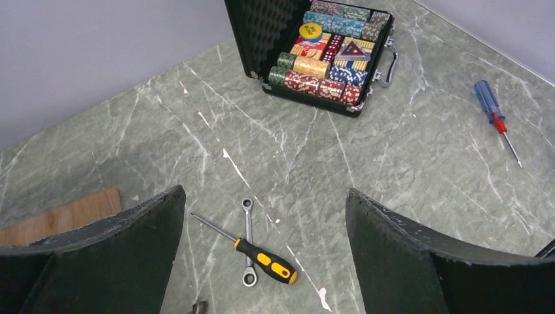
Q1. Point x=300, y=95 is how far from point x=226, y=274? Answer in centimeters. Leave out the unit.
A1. 34.9

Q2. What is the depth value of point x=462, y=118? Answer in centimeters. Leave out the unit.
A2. 52.7

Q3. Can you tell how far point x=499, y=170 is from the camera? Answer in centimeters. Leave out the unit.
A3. 47.2

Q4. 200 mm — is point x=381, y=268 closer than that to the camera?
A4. yes

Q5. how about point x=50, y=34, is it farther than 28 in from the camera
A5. no

